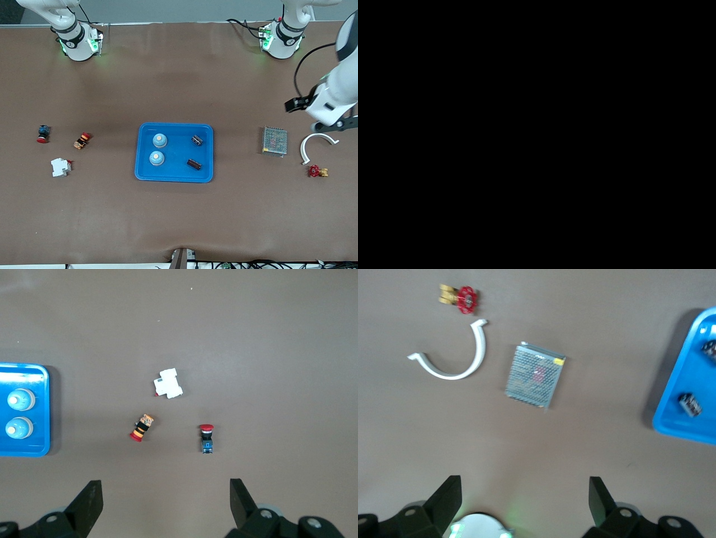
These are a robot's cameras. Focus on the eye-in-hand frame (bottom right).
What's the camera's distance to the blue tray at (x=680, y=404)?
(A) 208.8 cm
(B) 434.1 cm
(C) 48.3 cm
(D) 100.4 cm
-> (C) 48.3 cm
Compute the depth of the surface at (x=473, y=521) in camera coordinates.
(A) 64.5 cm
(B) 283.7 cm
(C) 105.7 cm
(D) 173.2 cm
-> (A) 64.5 cm
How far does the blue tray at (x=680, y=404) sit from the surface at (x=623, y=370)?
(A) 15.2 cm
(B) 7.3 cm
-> (A) 15.2 cm
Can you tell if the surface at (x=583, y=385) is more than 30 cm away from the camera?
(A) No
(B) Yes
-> (B) Yes
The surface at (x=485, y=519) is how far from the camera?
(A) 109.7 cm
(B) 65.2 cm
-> (B) 65.2 cm
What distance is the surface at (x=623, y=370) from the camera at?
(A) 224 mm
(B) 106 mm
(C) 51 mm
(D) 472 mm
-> (D) 472 mm
